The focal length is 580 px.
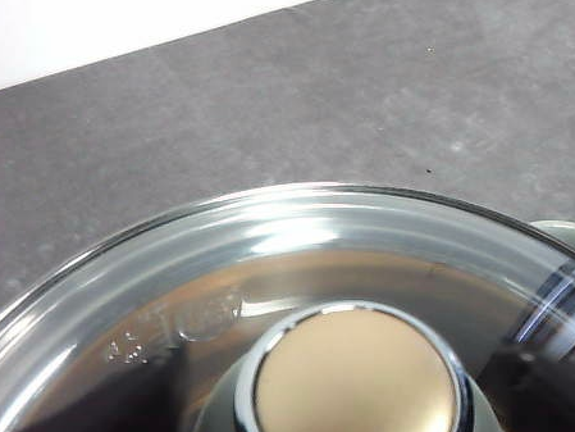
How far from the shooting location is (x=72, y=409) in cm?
10.0

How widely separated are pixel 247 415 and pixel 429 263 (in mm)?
120

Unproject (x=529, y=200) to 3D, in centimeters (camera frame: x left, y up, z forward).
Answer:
(-18.1, 1.2, 42.1)

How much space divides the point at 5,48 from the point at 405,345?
20.54 inches

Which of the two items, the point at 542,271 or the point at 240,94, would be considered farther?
the point at 240,94

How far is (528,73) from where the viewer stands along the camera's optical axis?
1.789 ft

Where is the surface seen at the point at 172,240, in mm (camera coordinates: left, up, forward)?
(43, -9, 221)

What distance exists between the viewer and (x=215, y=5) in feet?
2.022

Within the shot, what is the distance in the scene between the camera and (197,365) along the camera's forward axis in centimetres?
21.0

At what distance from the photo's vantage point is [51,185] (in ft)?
1.494

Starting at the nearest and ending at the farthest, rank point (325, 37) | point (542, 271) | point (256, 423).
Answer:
point (256, 423), point (542, 271), point (325, 37)

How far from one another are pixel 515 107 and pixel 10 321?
17.53 inches

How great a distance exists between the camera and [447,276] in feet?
0.690

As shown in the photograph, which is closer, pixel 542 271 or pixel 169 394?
pixel 169 394

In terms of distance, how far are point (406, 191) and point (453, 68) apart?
0.365m

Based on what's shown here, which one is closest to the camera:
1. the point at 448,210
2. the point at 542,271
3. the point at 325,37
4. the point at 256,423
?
the point at 256,423

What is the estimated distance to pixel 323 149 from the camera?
18.56 inches

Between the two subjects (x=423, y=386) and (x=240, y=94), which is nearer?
(x=423, y=386)

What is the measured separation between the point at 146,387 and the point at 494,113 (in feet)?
1.507

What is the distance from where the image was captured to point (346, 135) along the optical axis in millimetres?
485

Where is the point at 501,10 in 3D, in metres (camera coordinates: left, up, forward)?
(-0.237, 0.227, 0.638)

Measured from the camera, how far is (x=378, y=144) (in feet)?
1.559

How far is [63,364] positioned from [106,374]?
0.014m
